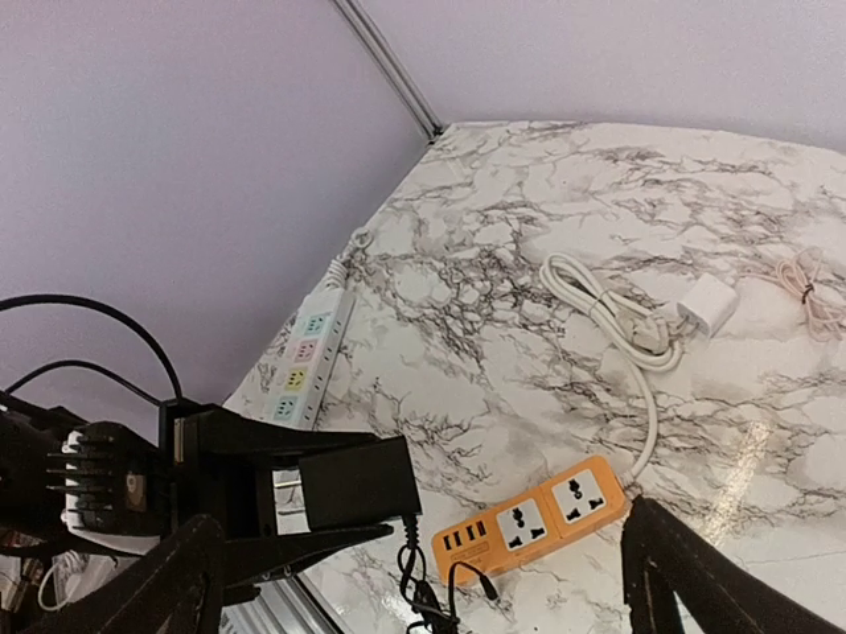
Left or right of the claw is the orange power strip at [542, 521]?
Right, I think.
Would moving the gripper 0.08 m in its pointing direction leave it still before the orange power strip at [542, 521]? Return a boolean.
True
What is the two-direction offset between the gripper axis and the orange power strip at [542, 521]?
Move the gripper 0.099 m to the right and 0.191 m down.
